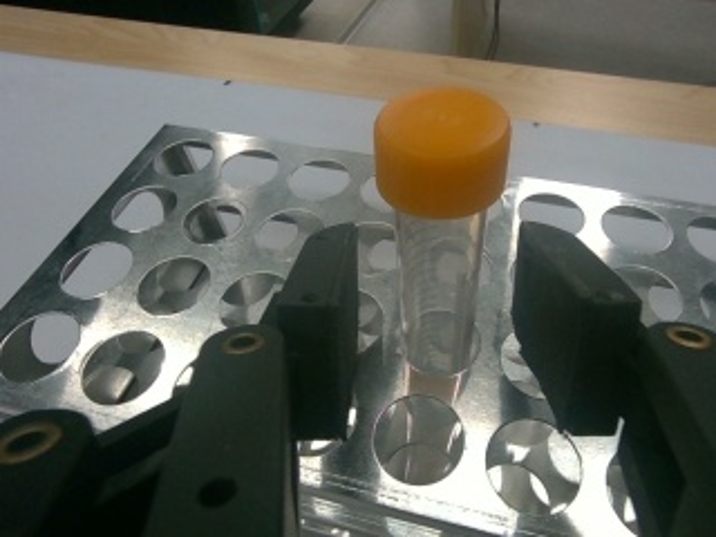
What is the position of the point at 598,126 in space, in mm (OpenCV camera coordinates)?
(156, -92, 302)

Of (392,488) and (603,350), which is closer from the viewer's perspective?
(603,350)

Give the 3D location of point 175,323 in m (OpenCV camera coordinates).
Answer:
(-0.044, 0.013, 0.123)

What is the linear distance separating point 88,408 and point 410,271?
0.254ft

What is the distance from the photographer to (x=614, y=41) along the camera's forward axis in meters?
1.627

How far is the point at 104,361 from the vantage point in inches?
4.71

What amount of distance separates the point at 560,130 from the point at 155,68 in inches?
12.03

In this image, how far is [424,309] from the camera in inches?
3.46

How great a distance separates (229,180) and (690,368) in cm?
13.3

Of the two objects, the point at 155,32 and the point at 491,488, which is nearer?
the point at 491,488

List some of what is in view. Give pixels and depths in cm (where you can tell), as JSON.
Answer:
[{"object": "metal rack", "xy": [206, 211], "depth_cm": 15.0}, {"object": "upright clear tube", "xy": [441, 245]}]

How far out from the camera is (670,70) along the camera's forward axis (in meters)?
1.495

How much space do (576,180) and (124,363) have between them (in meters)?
0.227

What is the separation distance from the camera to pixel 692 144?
10.36 inches

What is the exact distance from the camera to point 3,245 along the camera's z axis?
25.2 centimetres

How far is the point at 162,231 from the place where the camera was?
0.471ft

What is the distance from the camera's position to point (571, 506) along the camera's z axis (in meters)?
0.089

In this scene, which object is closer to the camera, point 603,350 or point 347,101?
point 603,350
